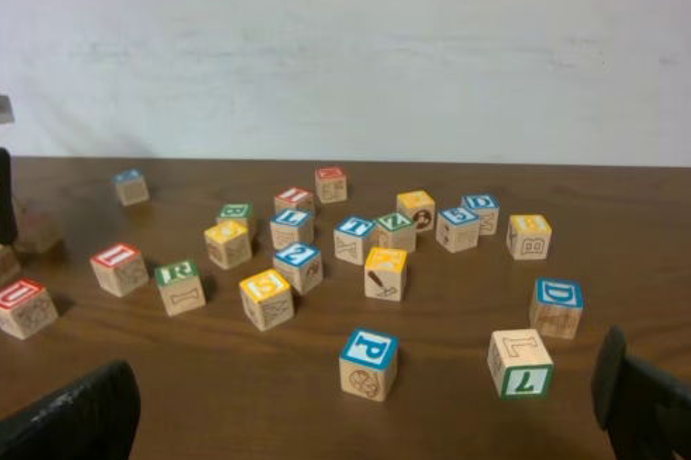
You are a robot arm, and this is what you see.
<question>If the yellow-topped cube at (386, 263) is tapped gently on its left side as the camera sees it, so it shifts a bit, are the yellow-faced cube at (268, 298) and the yellow-topped cube at (386, 263) further apart or closer together afterwards?
Options: further apart | closer together</question>
<answer>further apart</answer>
<question>To wedge a folded napkin into the gap between the block at (521, 363) and the yellow-topped cube at (386, 263), which side of the block at (521, 363) should it go against, from the camera's view: right or left?
Options: left | right</question>
<answer>left</answer>
<question>If the photo were rotated 180 degrees, would the yellow-faced cube at (268, 298) be to the left or right of the block at (521, 363)?
Options: left | right</question>
<answer>right</answer>
